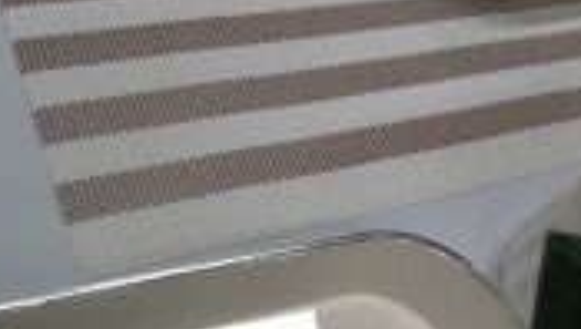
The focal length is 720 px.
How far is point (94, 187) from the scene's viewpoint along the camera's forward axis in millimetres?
174

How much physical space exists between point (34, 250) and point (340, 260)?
70 mm

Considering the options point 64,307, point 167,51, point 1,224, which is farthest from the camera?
point 167,51

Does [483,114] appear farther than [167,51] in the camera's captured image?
Yes

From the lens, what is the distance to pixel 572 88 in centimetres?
25.5

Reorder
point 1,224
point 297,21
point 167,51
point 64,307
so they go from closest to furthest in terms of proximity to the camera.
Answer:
point 64,307 → point 1,224 → point 167,51 → point 297,21

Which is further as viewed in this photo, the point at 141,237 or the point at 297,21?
the point at 297,21

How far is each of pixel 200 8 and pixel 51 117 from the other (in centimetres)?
6.1

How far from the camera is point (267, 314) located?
0.168m

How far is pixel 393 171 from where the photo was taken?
0.210 metres

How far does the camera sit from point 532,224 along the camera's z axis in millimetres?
197

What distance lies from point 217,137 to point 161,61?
0.092 ft

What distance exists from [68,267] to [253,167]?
0.189 ft

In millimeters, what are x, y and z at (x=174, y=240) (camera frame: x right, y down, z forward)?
(-29, 19, 174)

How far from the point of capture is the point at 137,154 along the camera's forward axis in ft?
0.601

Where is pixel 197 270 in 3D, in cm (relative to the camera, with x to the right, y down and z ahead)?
(-1.9, 2.2, 14.7)

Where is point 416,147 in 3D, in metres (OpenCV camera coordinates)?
(0.036, -0.004, 0.218)

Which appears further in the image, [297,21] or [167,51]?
[297,21]

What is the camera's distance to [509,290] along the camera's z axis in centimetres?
19.3

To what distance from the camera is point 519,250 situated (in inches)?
7.70

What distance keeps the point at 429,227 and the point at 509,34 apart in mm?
89

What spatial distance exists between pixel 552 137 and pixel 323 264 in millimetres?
110

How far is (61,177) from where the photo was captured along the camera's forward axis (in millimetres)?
172
